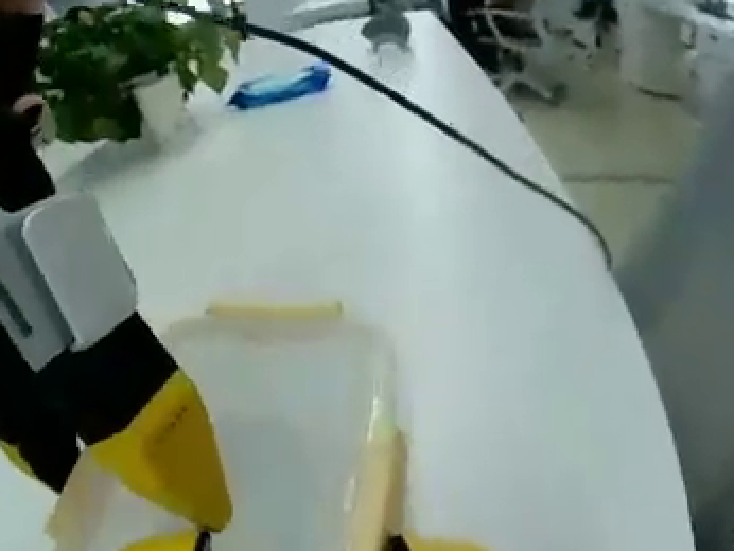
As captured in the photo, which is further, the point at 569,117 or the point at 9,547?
the point at 569,117

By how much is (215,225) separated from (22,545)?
0.319m

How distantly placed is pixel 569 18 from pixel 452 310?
4.073 metres

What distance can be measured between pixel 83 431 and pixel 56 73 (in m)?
0.646

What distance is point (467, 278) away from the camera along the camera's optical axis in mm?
298

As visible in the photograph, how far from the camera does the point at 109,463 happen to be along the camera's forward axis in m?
0.090

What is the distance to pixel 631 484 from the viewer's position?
6.71 inches

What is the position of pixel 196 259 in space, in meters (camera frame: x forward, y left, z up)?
(0.366, 0.145, 0.016)

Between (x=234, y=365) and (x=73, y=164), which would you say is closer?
(x=234, y=365)

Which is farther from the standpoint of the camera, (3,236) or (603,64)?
(603,64)

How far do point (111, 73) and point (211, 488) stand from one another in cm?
62.7

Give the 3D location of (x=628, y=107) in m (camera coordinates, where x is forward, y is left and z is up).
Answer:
(2.753, -1.968, 1.276)

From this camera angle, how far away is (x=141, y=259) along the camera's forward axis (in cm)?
38.2

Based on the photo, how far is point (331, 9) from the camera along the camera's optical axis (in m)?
3.233

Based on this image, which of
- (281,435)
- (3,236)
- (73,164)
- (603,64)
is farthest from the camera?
(603,64)

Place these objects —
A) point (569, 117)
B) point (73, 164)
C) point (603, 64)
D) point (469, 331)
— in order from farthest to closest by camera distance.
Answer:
point (603, 64)
point (569, 117)
point (73, 164)
point (469, 331)

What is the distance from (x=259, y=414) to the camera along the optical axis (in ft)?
0.759

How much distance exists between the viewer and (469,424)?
0.212m

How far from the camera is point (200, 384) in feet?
0.832

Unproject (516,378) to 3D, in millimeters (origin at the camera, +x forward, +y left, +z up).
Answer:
(230, -82, -53)

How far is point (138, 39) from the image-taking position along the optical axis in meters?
0.537

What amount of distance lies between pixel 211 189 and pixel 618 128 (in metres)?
2.825

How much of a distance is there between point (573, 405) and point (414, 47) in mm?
954
